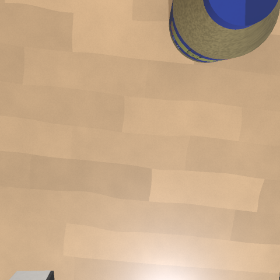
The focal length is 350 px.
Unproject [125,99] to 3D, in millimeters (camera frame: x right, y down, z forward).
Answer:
(-10, -30, 261)

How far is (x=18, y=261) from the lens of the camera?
0.290m

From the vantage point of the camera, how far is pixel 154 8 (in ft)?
0.811

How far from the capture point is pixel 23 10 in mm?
253

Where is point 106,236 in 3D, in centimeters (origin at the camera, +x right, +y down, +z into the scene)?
(-2.6, 7.7, 28.2)

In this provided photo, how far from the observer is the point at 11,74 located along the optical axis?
26.2 cm

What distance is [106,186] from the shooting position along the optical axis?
0.274 m

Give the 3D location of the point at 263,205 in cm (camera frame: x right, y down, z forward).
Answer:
(9.8, 5.2, 27.1)

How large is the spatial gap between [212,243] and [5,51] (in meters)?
0.215

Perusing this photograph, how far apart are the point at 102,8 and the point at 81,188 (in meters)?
0.135

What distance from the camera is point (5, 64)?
0.260 meters

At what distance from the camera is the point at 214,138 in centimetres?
26.3

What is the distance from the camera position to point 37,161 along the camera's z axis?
0.896ft

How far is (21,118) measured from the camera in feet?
0.877
